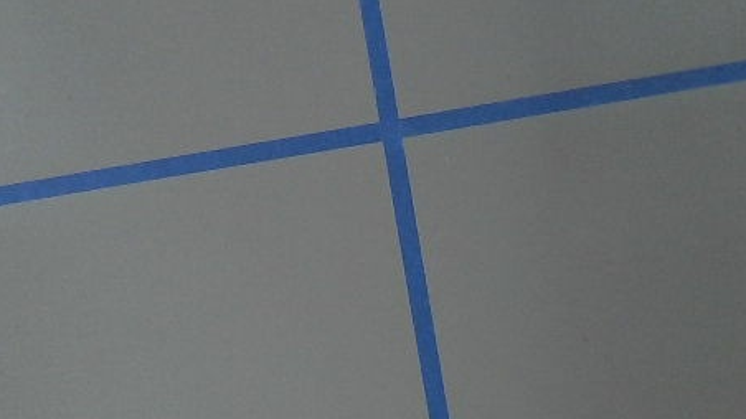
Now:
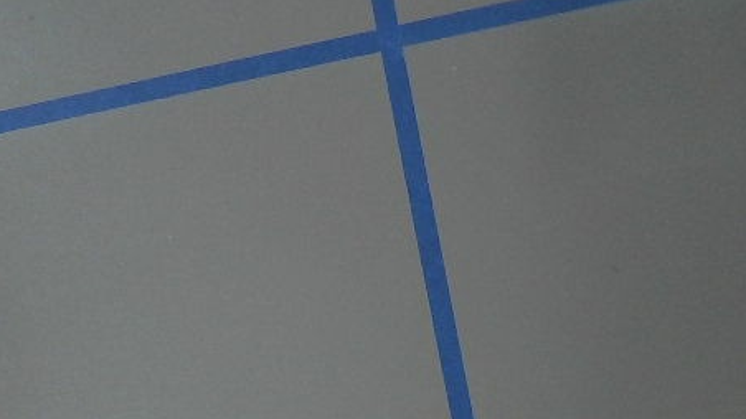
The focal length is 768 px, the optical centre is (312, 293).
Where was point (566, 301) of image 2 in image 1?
[545, 371]
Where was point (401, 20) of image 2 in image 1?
[402, 115]
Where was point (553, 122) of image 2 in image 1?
[535, 210]
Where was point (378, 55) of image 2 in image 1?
[380, 144]
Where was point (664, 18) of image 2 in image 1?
[634, 122]
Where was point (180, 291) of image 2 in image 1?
[191, 352]
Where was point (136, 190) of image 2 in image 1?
[153, 258]
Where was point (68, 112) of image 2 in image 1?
[93, 185]
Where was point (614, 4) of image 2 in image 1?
[591, 107]
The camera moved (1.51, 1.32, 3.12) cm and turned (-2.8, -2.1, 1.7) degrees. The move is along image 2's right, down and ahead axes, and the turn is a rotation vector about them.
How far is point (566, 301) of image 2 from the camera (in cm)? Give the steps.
Same point in image 1: (545, 371)
Lens distortion: small
Without the rotation = (545, 371) rotated by (2.8, 2.1, -1.7) degrees = (577, 327)
Shift in y = 327 − 301 = 26 px
Pixels from centre = 327 − 293 = 34 px
Depth = (focal length × move down − pixels from centre × move ahead) ÷ shift = (768 × 1.32 − 34 × 3.12) ÷ 26 = (1013.76 − 106.08) ÷ 26 = 907.68 ÷ 26 = 34.9 cm
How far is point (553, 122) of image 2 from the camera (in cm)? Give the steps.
Same point in image 1: (535, 210)
Lens distortion: small
Without the rotation = (535, 210) rotated by (2.8, 2.1, -1.7) degrees = (564, 163)
Shift in y = 163 − 122 = 41 px
Pixels from centre = 163 − 293 = -130 px
Depth = (focal length × move down − pixels from centre × move ahead) ÷ shift = (768 × 1.32 − (-130) × 3.12) ÷ 41 = (1013.76 − (-405.6)) ÷ 41 = 1419.36 ÷ 41 = 34.6 cm
